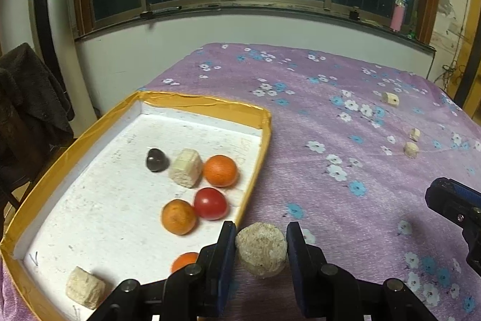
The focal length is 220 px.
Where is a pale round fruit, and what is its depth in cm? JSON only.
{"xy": [261, 253], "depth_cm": 10.4}
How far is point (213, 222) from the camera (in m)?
0.19
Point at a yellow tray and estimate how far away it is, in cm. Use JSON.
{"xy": [206, 104], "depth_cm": 27.8}
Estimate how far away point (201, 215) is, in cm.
17.8
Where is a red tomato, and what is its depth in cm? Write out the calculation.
Position in the image: (210, 203)
Endpoints: (193, 204), (229, 204)
Size in pixels = 229 - 193 = 36 px
Physical size ≈ 3.0 cm
Distance from the camera = focal length * physical size / size in pixels = 220 * 3.0 / 36 = 18.3 cm
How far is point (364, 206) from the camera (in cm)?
21.2
